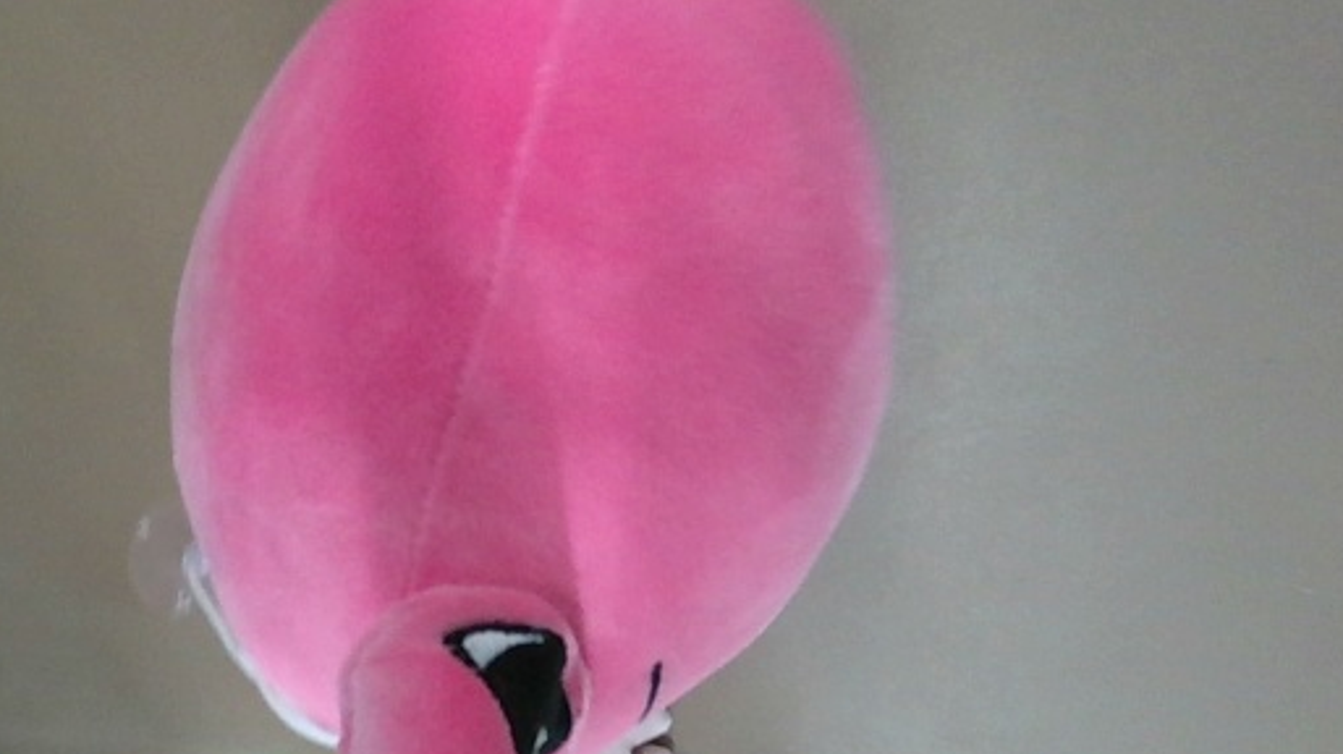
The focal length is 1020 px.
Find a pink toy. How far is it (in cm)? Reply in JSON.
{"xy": [543, 318], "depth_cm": 16.1}
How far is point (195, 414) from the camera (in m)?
0.170
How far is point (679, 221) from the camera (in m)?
0.165
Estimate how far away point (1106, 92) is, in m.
0.352
